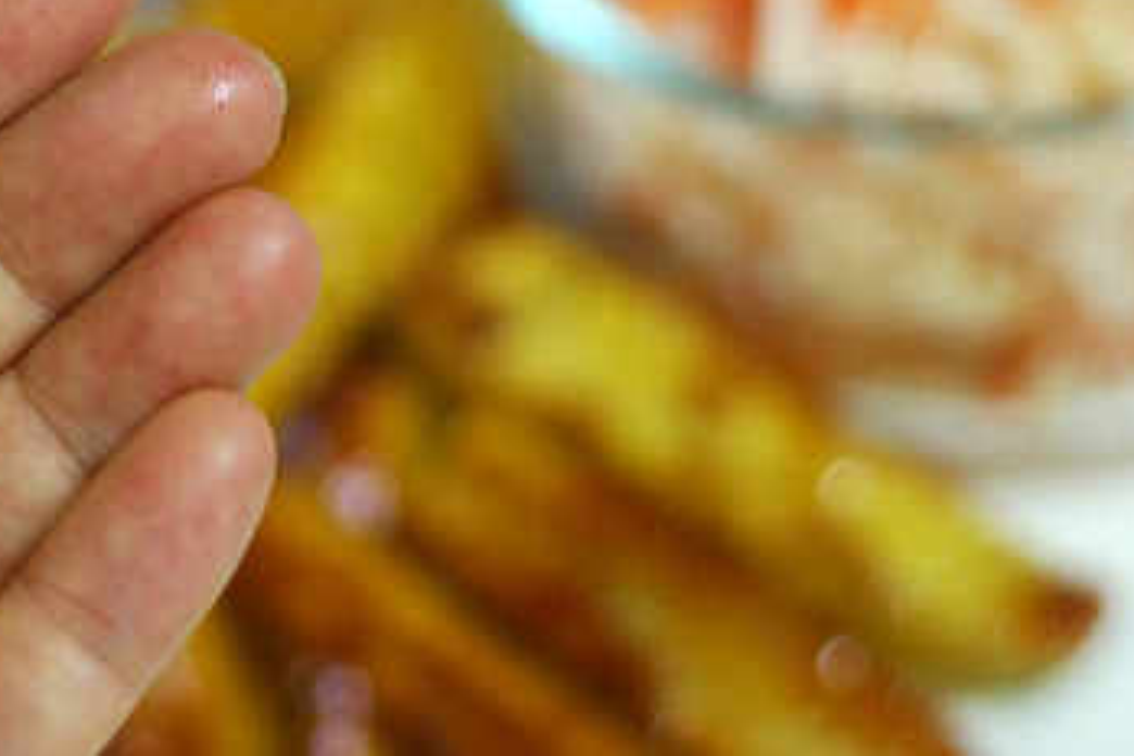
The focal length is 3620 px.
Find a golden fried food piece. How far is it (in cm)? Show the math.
Position in the image: (738, 457)
Endpoints: (438, 262), (1057, 659)
Span in the image = √((1057 - 438)² + (659 - 262)²) = 735 px
True span ≈ 8.5 cm
Distance from the camera = focal length · true span / span in the image = 3620 · 8.5 / 735 = 41.9 cm
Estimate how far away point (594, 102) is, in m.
0.463
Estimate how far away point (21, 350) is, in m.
0.343
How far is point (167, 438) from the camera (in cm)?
32.7
